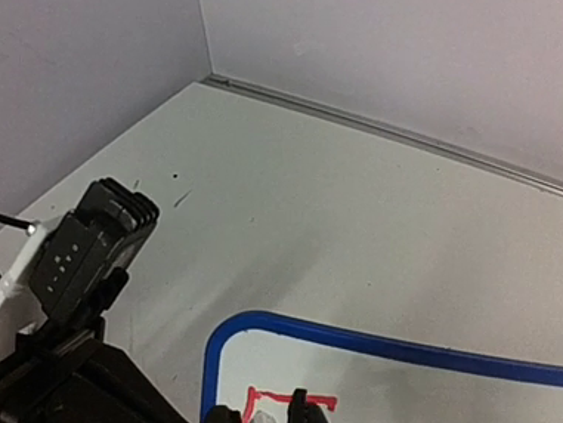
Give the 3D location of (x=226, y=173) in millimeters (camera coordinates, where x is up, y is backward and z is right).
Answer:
(40, -544, -59)

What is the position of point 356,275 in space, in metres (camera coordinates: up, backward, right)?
(-0.055, -0.430, 0.064)

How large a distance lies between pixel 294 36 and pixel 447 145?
228 mm

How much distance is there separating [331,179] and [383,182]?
0.05m

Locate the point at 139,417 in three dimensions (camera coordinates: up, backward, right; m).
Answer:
(-0.084, -0.189, -0.056)

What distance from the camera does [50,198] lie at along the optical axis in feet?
1.78

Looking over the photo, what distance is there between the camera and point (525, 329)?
1.211 feet

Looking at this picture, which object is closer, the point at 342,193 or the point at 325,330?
the point at 325,330

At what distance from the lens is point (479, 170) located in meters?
0.51

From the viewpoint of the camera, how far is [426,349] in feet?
0.51

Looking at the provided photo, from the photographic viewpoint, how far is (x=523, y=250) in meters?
0.43

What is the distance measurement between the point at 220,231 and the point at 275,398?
314 mm

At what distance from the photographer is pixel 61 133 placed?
0.56 metres

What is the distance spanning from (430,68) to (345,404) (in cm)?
43.6

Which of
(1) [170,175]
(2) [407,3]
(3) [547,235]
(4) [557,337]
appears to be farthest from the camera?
(1) [170,175]

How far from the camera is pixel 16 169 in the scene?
524mm

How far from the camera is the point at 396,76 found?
552mm

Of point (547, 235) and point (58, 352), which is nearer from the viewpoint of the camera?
point (58, 352)

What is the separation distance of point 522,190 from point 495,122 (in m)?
0.08

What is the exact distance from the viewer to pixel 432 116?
1.825 ft

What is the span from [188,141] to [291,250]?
8.56 inches

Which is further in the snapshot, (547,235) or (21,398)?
(547,235)

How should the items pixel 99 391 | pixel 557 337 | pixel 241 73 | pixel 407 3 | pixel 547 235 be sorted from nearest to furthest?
pixel 99 391 < pixel 557 337 < pixel 547 235 < pixel 407 3 < pixel 241 73
